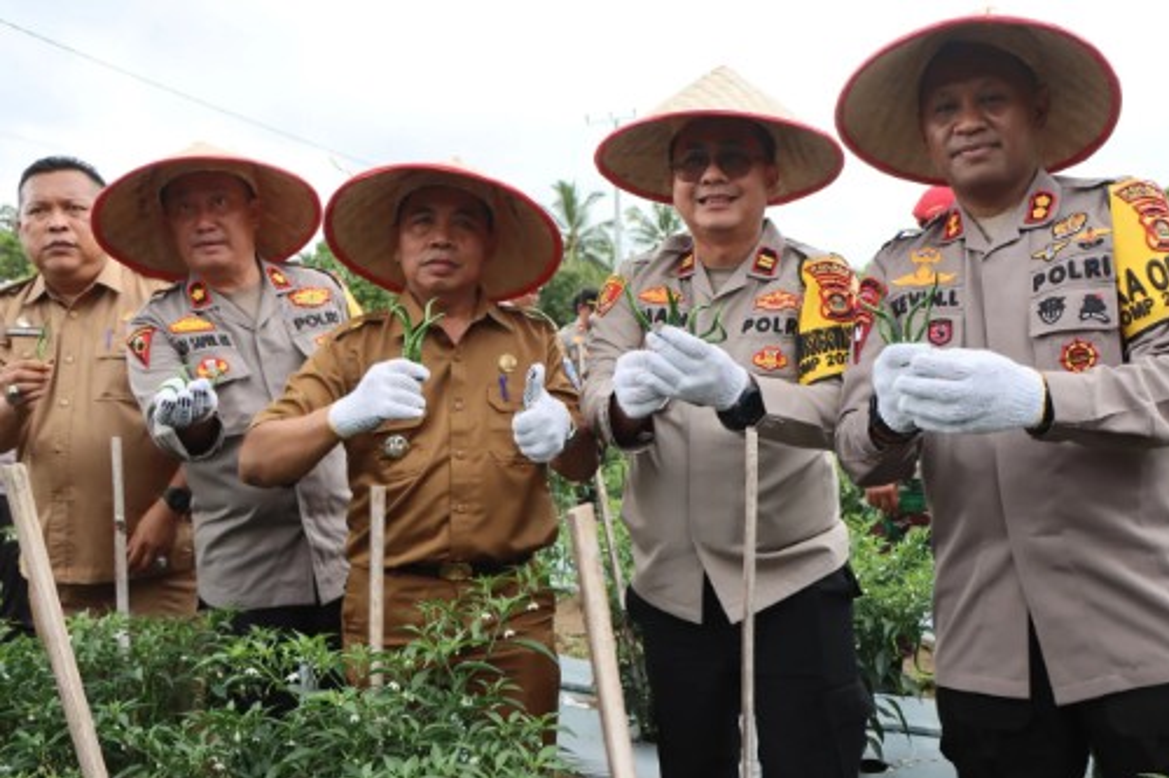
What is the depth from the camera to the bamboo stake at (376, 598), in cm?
207.0
